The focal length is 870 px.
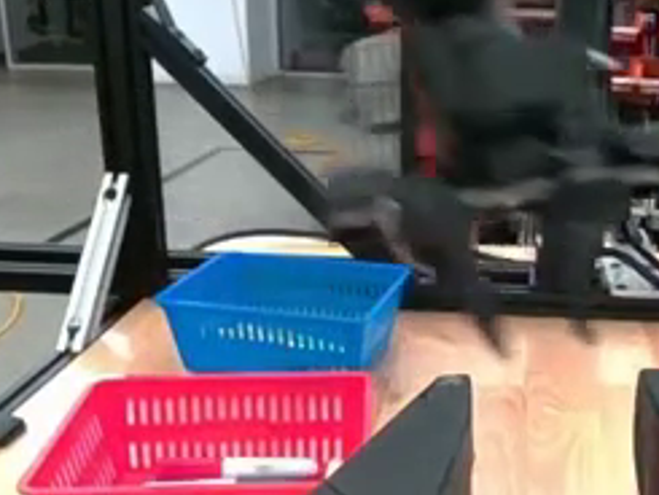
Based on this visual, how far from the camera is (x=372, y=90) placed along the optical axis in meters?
2.80

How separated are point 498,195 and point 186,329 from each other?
0.27 m

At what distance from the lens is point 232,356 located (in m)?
0.60

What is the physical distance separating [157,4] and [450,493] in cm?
66.8

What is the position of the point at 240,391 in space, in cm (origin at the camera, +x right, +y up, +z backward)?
(-4.5, -7.8, -48.0)

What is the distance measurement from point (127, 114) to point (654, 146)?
17.53 inches

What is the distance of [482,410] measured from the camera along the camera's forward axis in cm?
55.6

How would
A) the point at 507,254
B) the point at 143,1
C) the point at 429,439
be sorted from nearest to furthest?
the point at 429,439, the point at 143,1, the point at 507,254

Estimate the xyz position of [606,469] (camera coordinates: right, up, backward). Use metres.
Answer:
(0.159, -0.127, -0.478)

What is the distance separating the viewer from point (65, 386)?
61.7 centimetres

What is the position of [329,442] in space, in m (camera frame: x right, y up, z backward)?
(0.002, -0.106, -0.478)

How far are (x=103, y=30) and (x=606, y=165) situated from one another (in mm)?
439

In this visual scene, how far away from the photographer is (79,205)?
3.75m

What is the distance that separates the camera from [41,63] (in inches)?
227.17

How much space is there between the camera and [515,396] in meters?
0.57

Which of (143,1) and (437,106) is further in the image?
(143,1)

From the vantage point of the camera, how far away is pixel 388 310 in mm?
612

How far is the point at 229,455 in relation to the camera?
48.5 centimetres

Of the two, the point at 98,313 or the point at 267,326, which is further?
the point at 98,313

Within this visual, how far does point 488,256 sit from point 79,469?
1.477 ft

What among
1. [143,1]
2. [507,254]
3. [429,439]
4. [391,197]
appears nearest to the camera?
[429,439]

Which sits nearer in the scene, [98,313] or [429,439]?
[429,439]

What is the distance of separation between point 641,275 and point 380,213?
0.39m
